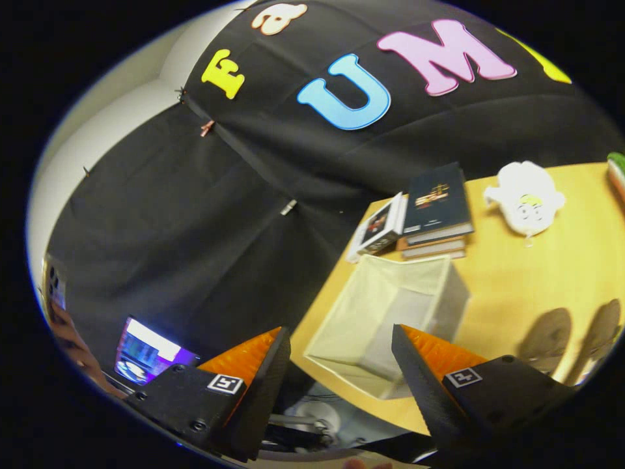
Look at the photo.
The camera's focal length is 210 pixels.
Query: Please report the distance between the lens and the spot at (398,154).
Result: 28.7 in.
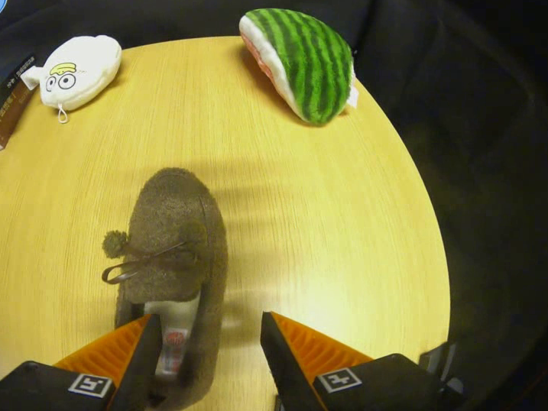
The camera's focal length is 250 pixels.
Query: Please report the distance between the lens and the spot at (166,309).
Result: 5.5 in.
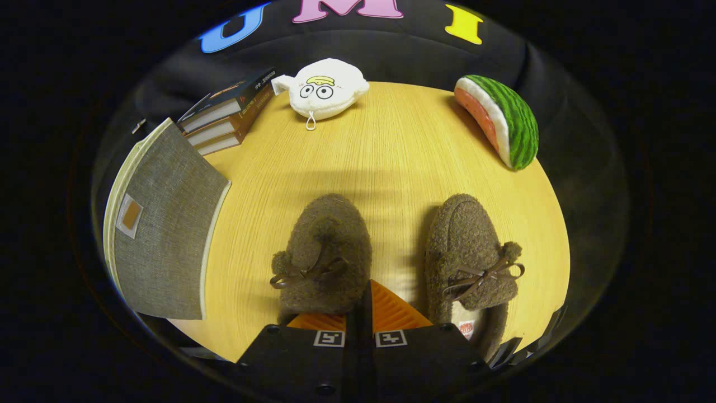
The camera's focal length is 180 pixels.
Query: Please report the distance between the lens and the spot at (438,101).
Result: 15.2 in.
